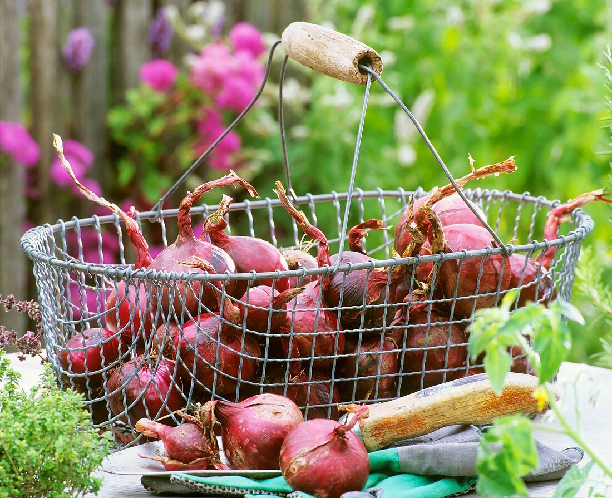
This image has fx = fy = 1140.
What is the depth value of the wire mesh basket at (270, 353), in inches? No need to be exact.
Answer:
The wire mesh basket at (270, 353) sits about 34 in away.
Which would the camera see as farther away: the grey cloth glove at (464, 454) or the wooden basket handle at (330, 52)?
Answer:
The wooden basket handle, by depth.
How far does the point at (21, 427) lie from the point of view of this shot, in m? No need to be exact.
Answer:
About 0.71 m from the camera.
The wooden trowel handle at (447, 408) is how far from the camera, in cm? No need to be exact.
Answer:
About 80 cm.
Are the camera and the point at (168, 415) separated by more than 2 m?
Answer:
No.
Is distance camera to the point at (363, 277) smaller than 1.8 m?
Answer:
Yes.
